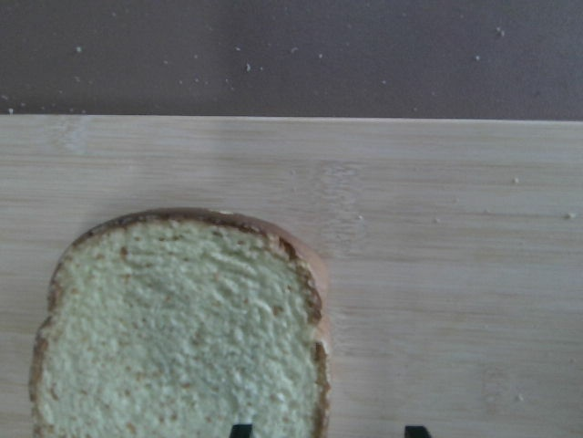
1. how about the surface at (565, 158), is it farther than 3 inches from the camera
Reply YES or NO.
YES.
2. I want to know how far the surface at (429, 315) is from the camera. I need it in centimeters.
16.5 centimeters.
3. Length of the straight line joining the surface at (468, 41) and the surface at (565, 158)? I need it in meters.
0.061 meters.
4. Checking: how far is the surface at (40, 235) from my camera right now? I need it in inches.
6.9 inches.
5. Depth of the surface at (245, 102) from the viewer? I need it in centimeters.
18.3 centimeters.
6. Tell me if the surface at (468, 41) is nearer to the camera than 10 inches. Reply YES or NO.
YES.
